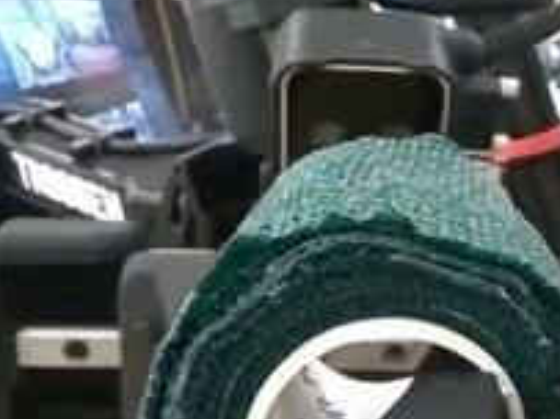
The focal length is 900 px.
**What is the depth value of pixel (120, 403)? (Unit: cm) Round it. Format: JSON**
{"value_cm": 24}

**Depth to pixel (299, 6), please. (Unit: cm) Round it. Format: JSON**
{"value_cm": 28}

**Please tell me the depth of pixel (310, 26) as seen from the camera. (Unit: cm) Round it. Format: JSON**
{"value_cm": 24}

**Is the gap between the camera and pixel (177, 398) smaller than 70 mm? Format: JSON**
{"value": false}

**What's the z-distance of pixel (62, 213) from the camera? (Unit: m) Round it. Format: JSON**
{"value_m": 0.44}

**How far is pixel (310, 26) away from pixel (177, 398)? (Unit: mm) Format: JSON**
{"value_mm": 157}

